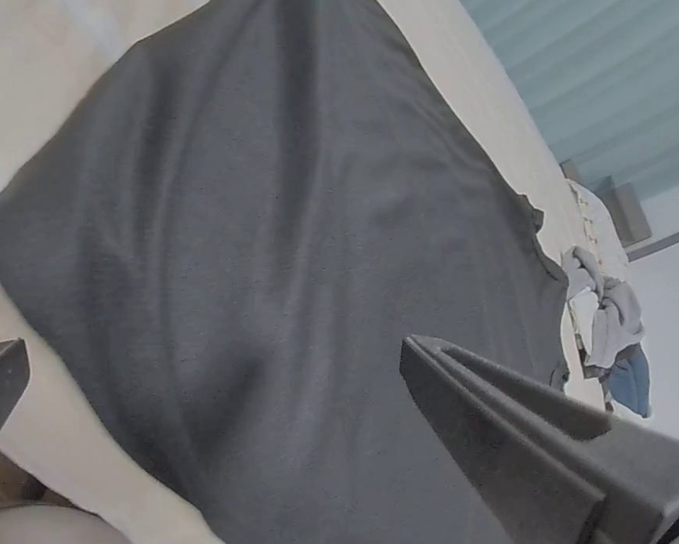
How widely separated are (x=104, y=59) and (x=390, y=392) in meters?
0.212

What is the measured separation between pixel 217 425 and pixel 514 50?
5.857 feet

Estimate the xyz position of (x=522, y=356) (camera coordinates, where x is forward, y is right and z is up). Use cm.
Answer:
(42.9, 18.7, -9.0)

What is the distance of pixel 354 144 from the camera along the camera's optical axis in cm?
25.0

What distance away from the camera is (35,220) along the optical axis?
9.6cm

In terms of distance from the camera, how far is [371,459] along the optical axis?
20.8 centimetres

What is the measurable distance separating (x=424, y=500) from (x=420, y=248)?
156 mm

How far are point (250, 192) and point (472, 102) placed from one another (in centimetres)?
52.6

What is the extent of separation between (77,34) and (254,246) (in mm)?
113

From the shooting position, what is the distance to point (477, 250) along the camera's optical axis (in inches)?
15.05

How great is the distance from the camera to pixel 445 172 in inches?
14.48

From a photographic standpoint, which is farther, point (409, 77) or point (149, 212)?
point (409, 77)

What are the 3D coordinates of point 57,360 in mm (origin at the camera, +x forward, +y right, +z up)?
(113, -87, -34)

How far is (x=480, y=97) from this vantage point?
647mm

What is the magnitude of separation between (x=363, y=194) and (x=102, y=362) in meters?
0.174

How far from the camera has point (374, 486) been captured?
208 mm

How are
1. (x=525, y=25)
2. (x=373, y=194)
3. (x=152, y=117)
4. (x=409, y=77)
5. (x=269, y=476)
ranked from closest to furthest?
(x=152, y=117) → (x=269, y=476) → (x=373, y=194) → (x=409, y=77) → (x=525, y=25)

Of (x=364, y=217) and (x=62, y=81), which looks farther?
(x=364, y=217)

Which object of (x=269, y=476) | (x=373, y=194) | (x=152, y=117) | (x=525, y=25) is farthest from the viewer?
(x=525, y=25)

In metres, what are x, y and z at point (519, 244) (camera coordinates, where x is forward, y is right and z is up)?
(0.517, 0.225, 0.025)

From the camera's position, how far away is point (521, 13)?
1.362m

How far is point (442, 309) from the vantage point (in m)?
0.295

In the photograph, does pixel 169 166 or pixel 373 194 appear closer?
pixel 169 166
